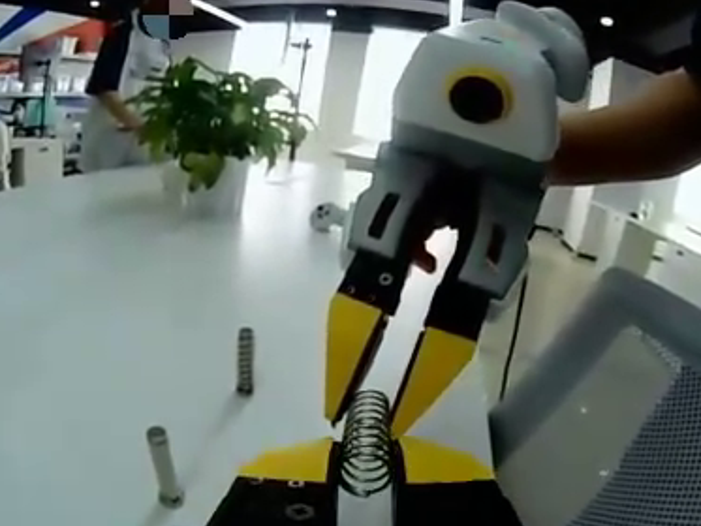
Is the spot at (x=438, y=154) more remote from the camera than the spot at (x=327, y=72)?
No.
Depth to the spot at (x=79, y=108), please. Give it in meters.
3.36 m.
I'd like to know which is nearer the camera: the spot at (x=628, y=247) or the spot at (x=333, y=92).
The spot at (x=628, y=247).
How far would I have to move to get from the spot at (x=628, y=247) to the spot at (x=170, y=508) in a straight line, in meters?
3.81 m.
Distance from camera to the spot at (x=68, y=119) minus distance to the spot at (x=170, y=508): what is it, in meters?
3.04 m.
What's the length of the vector from the spot at (x=68, y=119) to the spot at (x=79, y=108), in meters?
0.22 m.
